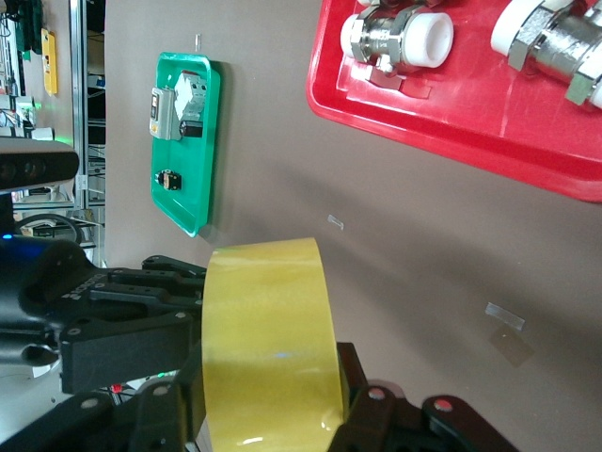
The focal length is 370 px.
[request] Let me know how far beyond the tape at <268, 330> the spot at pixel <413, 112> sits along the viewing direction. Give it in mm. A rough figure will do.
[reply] It's 224 millimeters farther away.
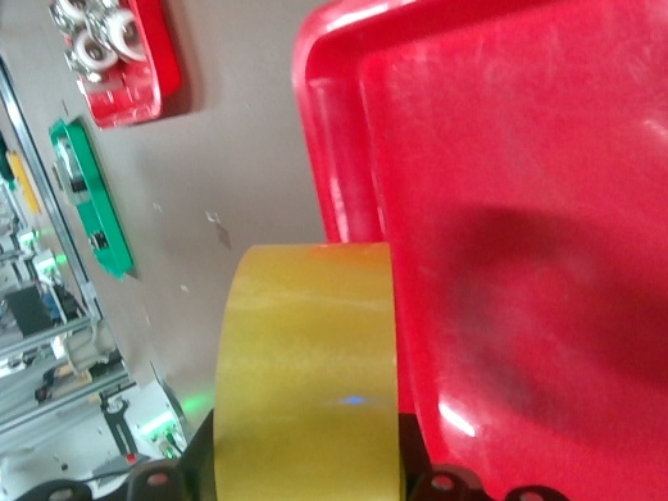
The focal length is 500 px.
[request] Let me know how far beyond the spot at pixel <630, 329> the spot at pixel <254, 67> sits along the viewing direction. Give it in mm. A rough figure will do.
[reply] It's 171 millimeters farther away.
